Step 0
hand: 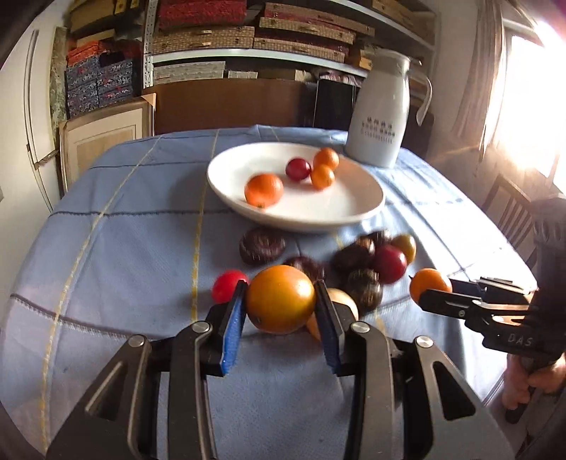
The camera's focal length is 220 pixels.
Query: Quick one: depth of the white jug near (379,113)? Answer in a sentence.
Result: Relative to the camera, the white jug near (379,113) sits at a depth of 39.8 centimetres.
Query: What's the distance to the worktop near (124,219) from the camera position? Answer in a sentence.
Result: The distance from the camera to the worktop near (124,219) is 23.3 centimetres.
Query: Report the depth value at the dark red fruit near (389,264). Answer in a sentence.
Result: Measured from the camera, the dark red fruit near (389,264) is 18.3 centimetres away.
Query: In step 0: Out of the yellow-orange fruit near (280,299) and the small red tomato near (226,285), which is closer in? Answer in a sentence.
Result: Of the small red tomato near (226,285) and the yellow-orange fruit near (280,299), the one nearer the lens is the yellow-orange fruit.
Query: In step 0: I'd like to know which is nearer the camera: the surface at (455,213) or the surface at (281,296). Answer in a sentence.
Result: Of the surface at (455,213) and the surface at (281,296), the one in front from the camera's view is the surface at (281,296).
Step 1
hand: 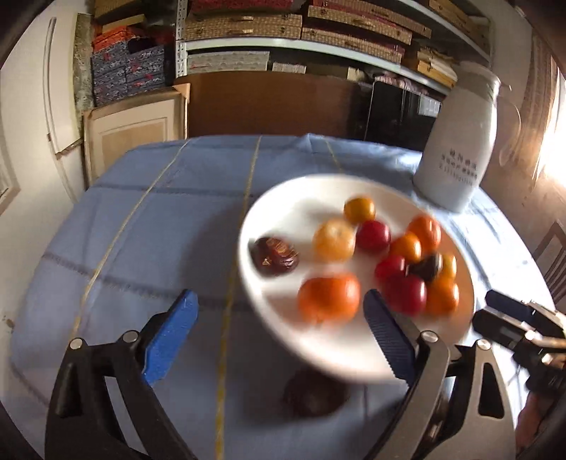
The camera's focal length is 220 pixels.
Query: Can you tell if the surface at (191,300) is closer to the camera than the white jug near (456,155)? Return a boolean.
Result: True
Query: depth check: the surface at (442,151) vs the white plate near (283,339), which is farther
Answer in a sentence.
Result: For the surface at (442,151) versus the white plate near (283,339), the deeper object is the surface at (442,151).
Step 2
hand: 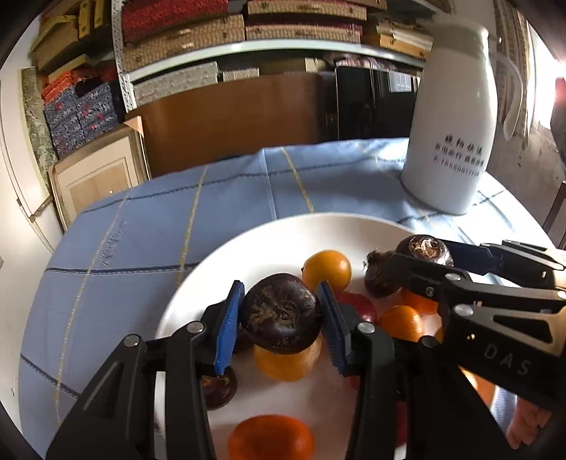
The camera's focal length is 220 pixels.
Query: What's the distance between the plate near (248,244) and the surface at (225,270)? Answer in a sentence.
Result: Taking depth into account, the plate near (248,244) and the surface at (225,270) are 3.1 centimetres apart.
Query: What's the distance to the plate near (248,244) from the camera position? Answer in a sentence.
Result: The depth of the plate near (248,244) is 19.0 centimetres.
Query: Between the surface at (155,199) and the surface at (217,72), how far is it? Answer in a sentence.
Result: The Euclidean distance from the surface at (217,72) to the surface at (155,199) measures 76.7 centimetres.
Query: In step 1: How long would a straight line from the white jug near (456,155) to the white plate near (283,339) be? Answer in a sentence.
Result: The distance from the white jug near (456,155) to the white plate near (283,339) is 39.1 centimetres.
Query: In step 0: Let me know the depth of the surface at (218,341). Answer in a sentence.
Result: The image puts the surface at (218,341) at a depth of 7.3 centimetres.
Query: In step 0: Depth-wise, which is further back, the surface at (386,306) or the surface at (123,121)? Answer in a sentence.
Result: Comparing the surface at (386,306) with the surface at (123,121), the object at greater depth is the surface at (123,121).
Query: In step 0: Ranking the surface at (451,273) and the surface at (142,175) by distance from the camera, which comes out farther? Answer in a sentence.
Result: Looking at the surface at (451,273) and the surface at (142,175), the one further back is the surface at (142,175).
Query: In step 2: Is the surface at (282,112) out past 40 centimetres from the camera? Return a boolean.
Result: True
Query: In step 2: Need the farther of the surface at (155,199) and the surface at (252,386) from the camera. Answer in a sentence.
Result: Looking at the surface at (155,199) and the surface at (252,386), the one further back is the surface at (155,199).
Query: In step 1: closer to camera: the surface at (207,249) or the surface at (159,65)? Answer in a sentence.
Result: Of the two, the surface at (207,249) and the surface at (159,65), the one nearest the camera is the surface at (207,249).
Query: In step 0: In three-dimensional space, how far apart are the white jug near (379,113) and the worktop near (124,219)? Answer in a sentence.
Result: The white jug near (379,113) and the worktop near (124,219) sit about 52.1 centimetres from each other.
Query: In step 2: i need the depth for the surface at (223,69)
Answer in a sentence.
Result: The camera is separated from the surface at (223,69) by 74.7 centimetres.
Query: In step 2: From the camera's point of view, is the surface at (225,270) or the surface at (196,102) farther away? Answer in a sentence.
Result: Of the surface at (196,102) and the surface at (225,270), the more distant from the viewpoint is the surface at (196,102).
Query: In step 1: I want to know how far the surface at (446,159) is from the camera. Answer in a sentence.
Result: The range from the camera to the surface at (446,159) is 28.5 centimetres.
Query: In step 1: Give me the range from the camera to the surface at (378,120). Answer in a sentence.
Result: Along the camera's viewing axis, the surface at (378,120) is 88.7 centimetres out.
